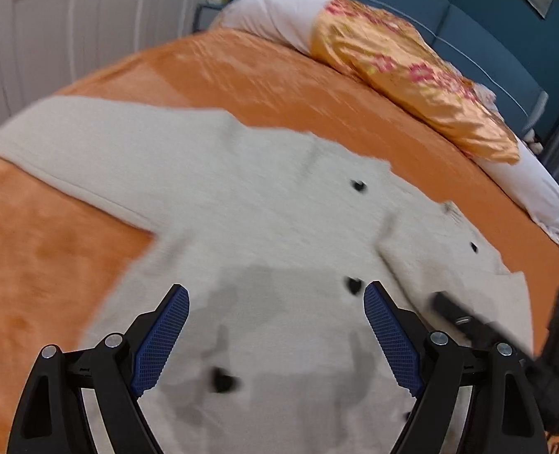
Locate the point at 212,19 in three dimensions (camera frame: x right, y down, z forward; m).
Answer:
(-0.398, -1.218, 1.113)

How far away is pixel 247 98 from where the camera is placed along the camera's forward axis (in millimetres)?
387

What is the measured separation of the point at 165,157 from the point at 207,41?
1.650 ft

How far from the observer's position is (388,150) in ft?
1.412

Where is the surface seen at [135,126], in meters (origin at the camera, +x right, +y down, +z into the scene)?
(-0.159, -0.110, 0.237)

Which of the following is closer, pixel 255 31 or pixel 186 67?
pixel 186 67

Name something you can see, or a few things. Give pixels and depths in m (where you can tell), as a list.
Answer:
- blue headboard [483,41]
- orange flowered quilt [413,74]: 0.551 m
- orange bed cover [28,256]

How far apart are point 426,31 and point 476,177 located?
1.086 m

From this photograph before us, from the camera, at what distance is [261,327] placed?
0.545 ft

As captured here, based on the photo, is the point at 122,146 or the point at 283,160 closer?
the point at 122,146

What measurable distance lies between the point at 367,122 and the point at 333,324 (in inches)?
16.94

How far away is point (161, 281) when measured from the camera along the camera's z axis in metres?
0.161

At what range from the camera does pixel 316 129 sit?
0.393 m

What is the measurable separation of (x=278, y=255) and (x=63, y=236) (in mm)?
202

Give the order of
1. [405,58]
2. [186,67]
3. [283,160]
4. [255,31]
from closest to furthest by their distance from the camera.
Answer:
1. [283,160]
2. [186,67]
3. [405,58]
4. [255,31]

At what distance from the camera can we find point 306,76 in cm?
52.6

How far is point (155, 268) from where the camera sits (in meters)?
0.165

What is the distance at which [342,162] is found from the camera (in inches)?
12.40
